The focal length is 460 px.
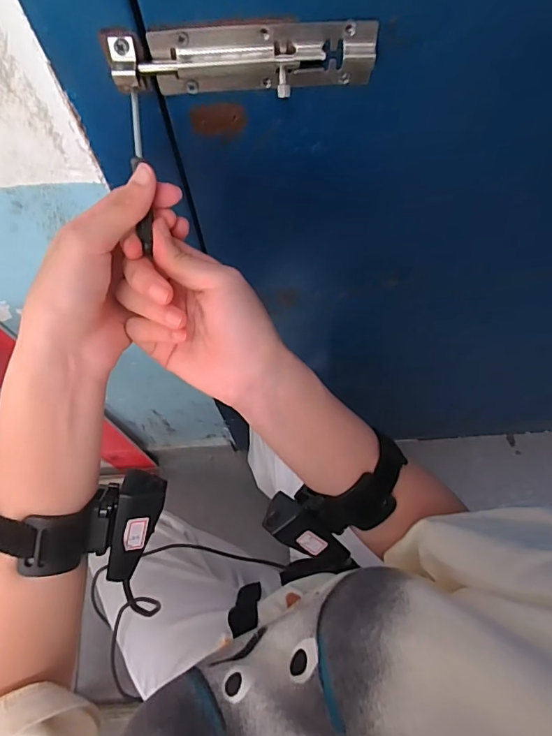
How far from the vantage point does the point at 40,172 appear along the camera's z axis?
342 mm

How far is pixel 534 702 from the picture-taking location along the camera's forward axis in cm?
17.5

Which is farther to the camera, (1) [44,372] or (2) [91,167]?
(2) [91,167]

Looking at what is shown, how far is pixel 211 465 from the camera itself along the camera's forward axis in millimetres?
1202

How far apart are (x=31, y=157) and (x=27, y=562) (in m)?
0.271

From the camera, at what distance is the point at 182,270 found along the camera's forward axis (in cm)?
27.3

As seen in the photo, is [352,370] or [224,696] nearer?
[224,696]

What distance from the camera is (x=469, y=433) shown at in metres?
1.220

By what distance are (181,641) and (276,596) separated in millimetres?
193

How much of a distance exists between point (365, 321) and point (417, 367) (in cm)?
19.0

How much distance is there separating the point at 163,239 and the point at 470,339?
3.583ft

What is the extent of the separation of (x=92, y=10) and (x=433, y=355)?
1.102 metres

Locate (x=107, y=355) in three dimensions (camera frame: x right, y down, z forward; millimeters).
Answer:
(-100, -8, 273)

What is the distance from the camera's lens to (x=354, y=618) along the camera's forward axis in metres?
0.254

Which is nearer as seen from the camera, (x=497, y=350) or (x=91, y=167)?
(x=91, y=167)

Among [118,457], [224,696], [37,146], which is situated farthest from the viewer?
[118,457]

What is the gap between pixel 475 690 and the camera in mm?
190

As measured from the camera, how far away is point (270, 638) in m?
0.283

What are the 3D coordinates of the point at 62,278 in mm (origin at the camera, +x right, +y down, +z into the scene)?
(-112, -47, 242)

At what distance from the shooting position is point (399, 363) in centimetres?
118.3

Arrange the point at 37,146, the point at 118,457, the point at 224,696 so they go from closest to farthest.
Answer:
the point at 224,696 < the point at 37,146 < the point at 118,457

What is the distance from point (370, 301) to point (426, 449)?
415 millimetres

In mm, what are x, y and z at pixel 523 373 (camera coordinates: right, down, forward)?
(654, 14, 1221)
